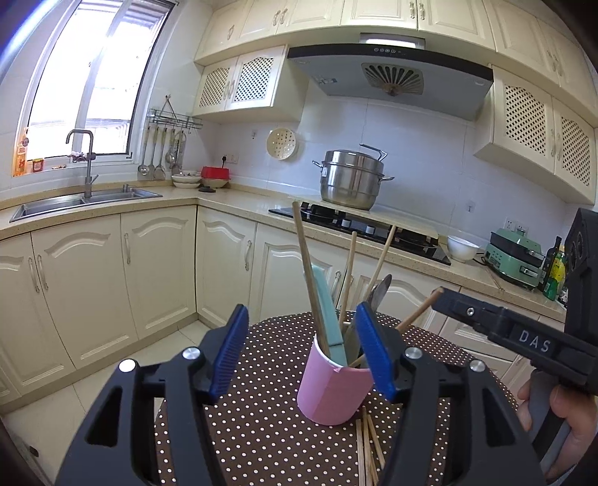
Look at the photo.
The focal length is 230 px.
(1) What's the range from the camera to the pink cup @ (332, 393), in mm? Answer in JSON.
Solution: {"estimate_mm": 187}
(2) If you measured straight from the pink cup @ (332, 393) to the steel pot @ (352, 178) with a ruler, what would you get, in mm? Answer in JSON.
Solution: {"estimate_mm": 757}
(3) Which is nearest the camera out of the steel pot @ (352, 178) and point (385, 165)? Answer in JSON.
Solution: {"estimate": "steel pot @ (352, 178)"}
(4) From where this photo was taken, how far away is point (421, 355), in mm? Answer in JSON.
Solution: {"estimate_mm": 69}
(5) What is the true 3D distance from point (489, 207) to point (277, 338), in mm? Answer in JSON.
Solution: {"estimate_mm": 1115}
(6) Estimate the distance that separates point (208, 154) and point (390, 73). Report lengths in mm. Answer in JSON.
Solution: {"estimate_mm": 1277}
(7) Which sits closer to the camera, point (493, 243) or point (277, 338), in this frame? Answer in JSON.
Solution: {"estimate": "point (277, 338)"}
